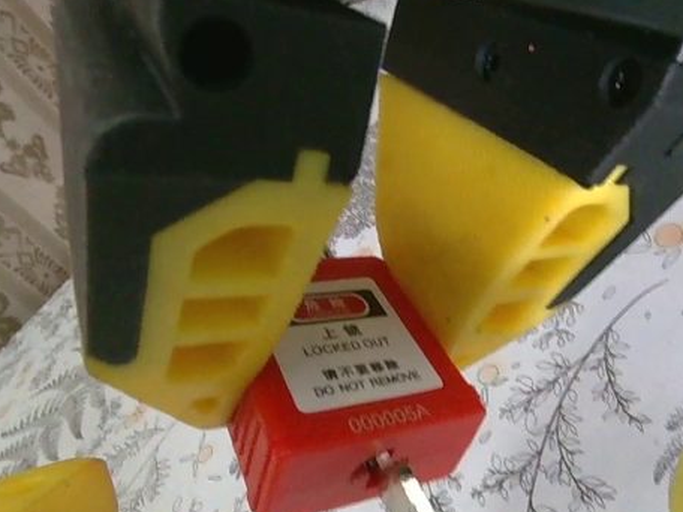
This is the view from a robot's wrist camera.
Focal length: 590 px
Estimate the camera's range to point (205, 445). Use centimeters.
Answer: I'd estimate 29.5cm.
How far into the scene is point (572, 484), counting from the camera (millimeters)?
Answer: The camera is 183mm from point (572, 484).
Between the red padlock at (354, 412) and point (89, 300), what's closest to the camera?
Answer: Point (89, 300) is closer.
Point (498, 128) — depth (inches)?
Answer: 3.6in, roughly.
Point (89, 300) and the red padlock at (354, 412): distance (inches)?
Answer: They're about 1.7in apart.
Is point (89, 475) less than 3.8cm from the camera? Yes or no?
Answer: No
